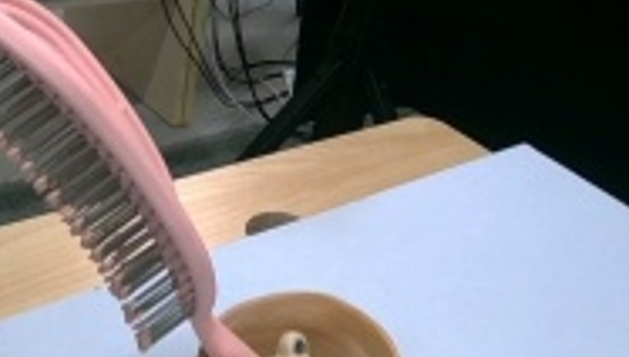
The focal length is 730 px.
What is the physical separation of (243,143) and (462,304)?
1.388 metres

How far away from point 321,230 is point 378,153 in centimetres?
15.7

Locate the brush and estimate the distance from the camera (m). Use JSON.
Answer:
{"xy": [52, 139], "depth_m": 0.174}

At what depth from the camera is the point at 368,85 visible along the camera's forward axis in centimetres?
163.1

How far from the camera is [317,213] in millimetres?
517

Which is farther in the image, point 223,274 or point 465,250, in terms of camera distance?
point 465,250

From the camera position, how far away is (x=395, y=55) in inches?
64.18

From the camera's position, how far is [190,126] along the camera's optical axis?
1.792 m

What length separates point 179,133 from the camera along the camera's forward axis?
69.11 inches

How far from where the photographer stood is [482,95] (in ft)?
4.719

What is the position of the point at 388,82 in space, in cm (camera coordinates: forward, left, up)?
(166.8, -16.1, 20.8)

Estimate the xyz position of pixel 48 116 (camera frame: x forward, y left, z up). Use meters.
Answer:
(0.172, 0.063, 0.015)

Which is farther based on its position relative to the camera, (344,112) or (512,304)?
(344,112)

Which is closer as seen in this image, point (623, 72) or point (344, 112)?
point (623, 72)

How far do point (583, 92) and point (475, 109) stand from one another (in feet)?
0.820

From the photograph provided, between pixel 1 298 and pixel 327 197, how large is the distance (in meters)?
0.242

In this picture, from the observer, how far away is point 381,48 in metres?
1.637

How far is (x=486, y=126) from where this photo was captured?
1.449 meters
